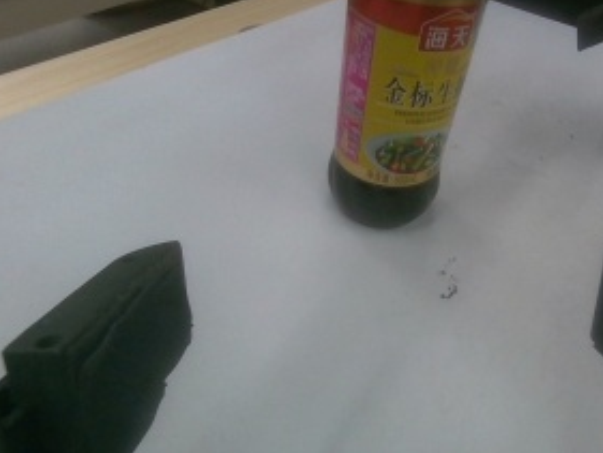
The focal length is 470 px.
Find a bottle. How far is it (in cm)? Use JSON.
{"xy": [413, 20], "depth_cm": 18.5}
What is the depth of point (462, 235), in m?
0.28
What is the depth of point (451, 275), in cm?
25.5
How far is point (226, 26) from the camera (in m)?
0.50
